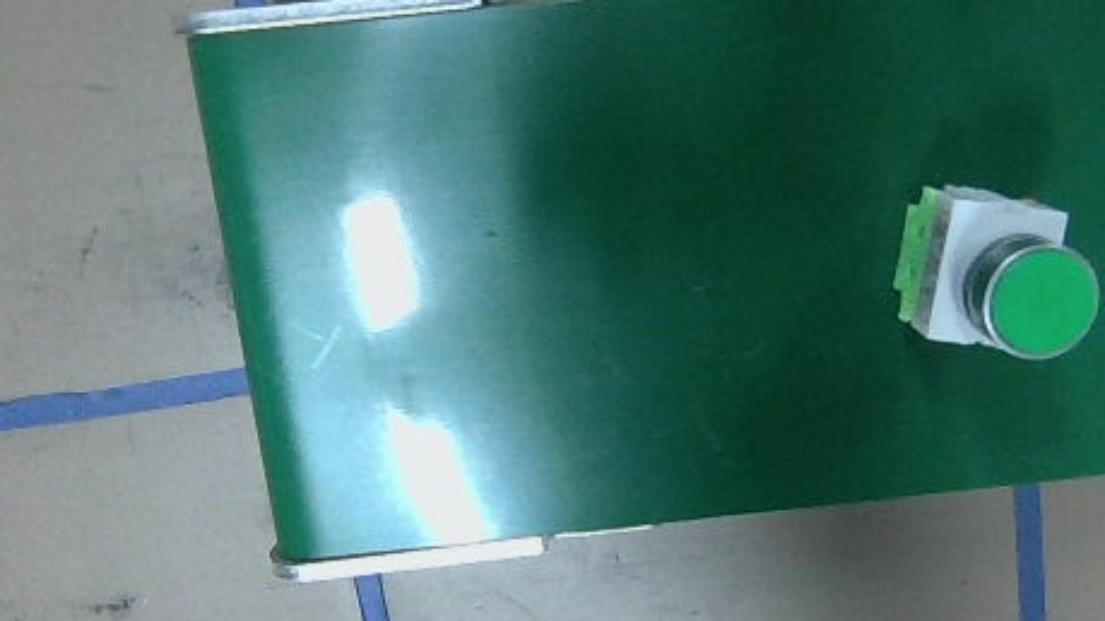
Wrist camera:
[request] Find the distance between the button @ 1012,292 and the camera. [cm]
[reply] Roughly 26.2 centimetres from the viewpoint.
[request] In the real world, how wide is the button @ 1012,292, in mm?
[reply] Just about 27 millimetres.
